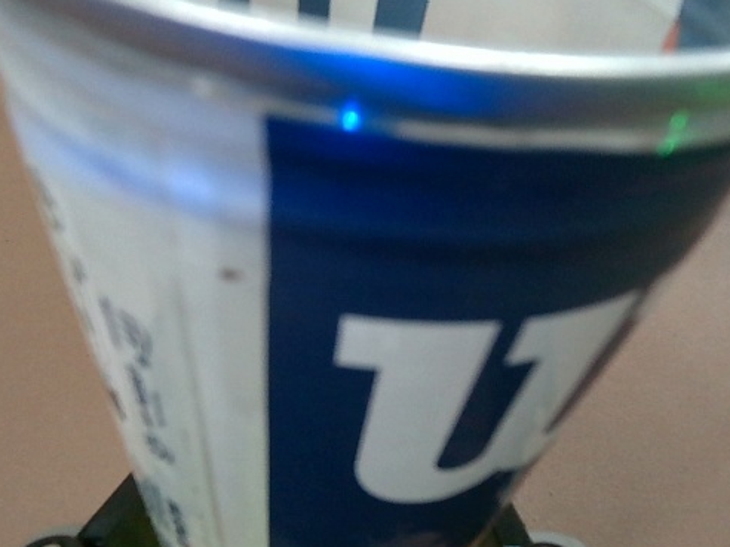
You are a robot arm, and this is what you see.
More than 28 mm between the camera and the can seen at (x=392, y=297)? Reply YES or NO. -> YES
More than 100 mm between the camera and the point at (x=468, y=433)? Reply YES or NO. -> NO
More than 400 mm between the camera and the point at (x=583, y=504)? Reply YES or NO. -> NO
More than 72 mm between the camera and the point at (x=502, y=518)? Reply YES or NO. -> YES
